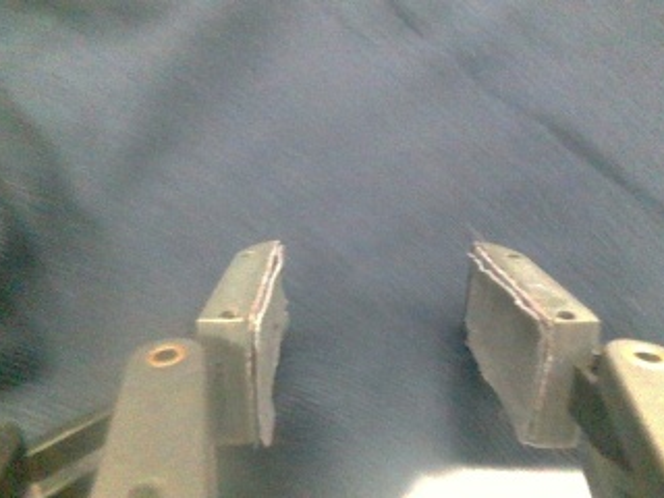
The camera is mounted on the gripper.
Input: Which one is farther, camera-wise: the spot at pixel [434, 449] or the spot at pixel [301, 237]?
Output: The spot at pixel [301, 237], I'd say.
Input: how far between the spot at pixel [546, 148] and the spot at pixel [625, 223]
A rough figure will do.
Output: I get 38 mm.
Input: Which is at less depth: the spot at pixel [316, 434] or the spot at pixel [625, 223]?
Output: The spot at pixel [316, 434] is closest.
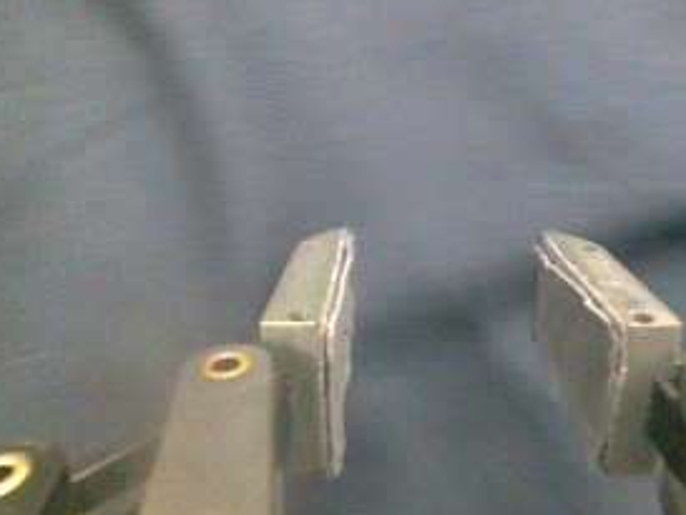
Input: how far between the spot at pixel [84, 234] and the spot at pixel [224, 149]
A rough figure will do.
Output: I get 58 mm.
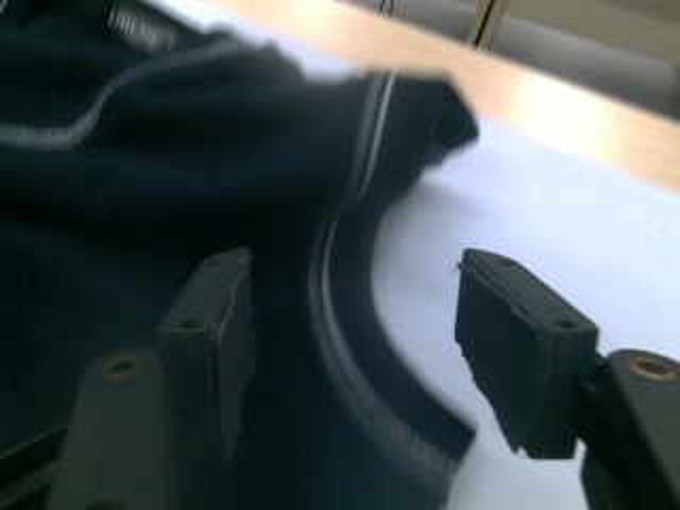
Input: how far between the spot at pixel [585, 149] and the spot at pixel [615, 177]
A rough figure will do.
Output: I get 48 mm.
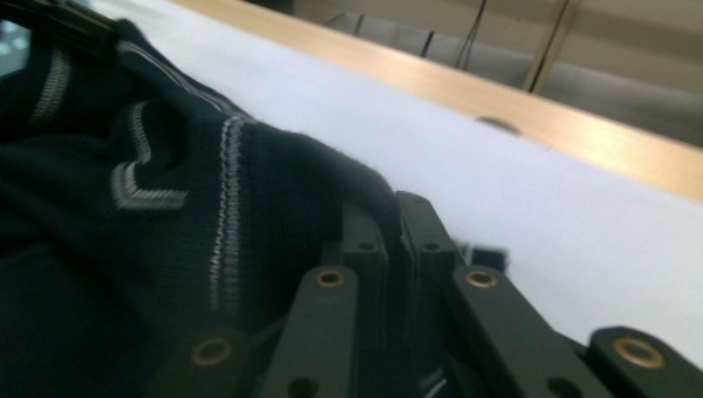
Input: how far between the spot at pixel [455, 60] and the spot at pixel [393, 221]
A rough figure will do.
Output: I get 1843 mm.
